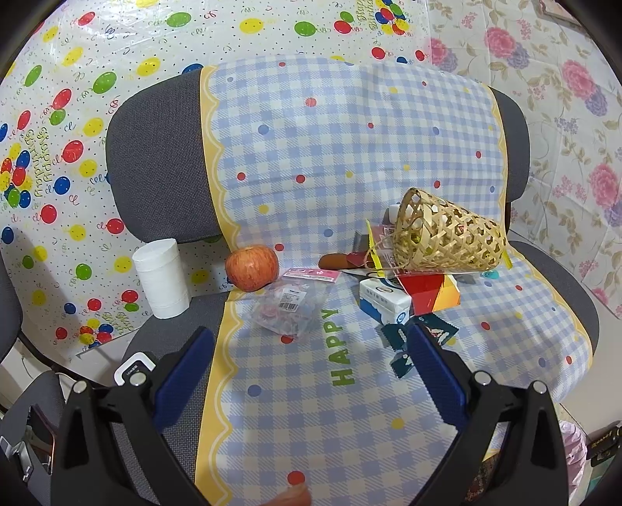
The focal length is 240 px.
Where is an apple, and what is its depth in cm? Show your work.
Location: (251, 267)
Edge pixels: (229, 279), (276, 255)
Size in pixels = √((276 - 229)² + (279 - 255)²) = 53 px
Actual size ≈ 8.1 cm
Distance = focal length × actual size / size in pixels = 240 × 8.1 / 53 = 36.7 cm
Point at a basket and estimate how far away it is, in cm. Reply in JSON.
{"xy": [437, 234], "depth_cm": 21.9}
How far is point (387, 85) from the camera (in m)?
0.302
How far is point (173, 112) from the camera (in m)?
0.260
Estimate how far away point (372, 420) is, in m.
0.188
